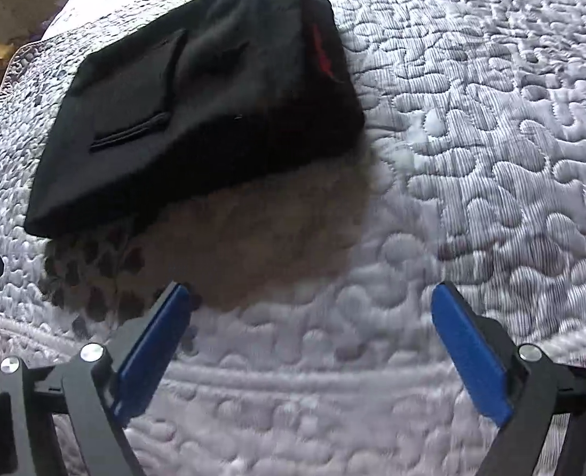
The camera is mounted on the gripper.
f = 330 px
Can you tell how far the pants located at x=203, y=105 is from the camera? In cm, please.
Roughly 19.0 centimeters from the viewpoint.

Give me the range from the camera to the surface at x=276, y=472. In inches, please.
6.1 inches or so.

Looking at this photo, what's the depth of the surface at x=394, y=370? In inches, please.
It's 6.4 inches away.

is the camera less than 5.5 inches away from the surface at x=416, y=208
no

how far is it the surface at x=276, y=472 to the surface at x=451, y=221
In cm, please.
About 17.9 centimeters, straight-line.

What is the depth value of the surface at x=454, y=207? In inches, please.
Roughly 6.8 inches.

